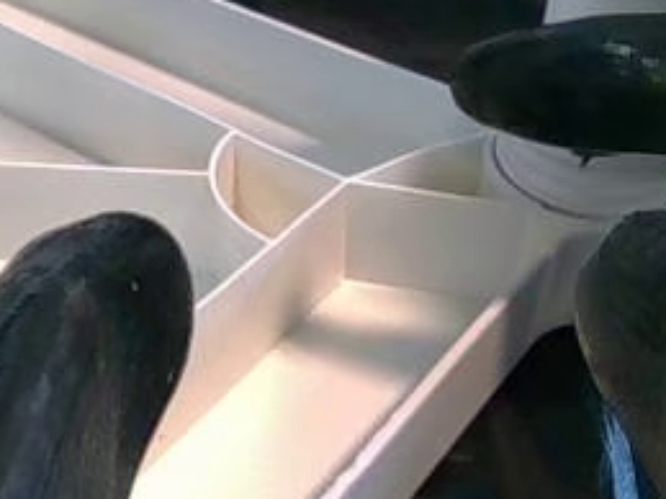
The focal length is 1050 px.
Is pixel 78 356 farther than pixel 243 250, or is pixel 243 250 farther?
pixel 243 250

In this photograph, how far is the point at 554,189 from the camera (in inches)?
9.03

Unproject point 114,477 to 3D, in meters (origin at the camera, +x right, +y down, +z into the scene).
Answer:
(-0.017, 0.018, 0.082)

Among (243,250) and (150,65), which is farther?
(150,65)

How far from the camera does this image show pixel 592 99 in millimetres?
186

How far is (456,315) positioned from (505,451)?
0.103 ft

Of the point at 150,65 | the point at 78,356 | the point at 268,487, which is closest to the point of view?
the point at 78,356

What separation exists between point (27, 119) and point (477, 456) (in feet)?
0.517

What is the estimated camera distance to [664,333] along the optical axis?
0.087 m

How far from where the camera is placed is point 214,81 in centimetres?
29.7

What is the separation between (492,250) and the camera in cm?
23.3

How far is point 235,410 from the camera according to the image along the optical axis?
0.716ft

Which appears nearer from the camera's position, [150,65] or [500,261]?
[500,261]

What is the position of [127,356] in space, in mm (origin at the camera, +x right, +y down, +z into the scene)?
(-16, 9, 84)

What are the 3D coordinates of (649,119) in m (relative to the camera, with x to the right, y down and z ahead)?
(0.056, -0.023, 0.187)

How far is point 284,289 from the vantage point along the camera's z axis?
225 mm

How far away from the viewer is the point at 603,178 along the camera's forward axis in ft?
0.744

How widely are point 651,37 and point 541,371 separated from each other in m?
0.083

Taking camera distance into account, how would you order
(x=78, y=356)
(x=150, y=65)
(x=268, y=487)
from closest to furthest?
(x=78, y=356) → (x=268, y=487) → (x=150, y=65)

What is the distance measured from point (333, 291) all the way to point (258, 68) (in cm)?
7.9

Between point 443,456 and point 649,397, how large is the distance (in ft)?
0.440

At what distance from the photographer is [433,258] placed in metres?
0.236
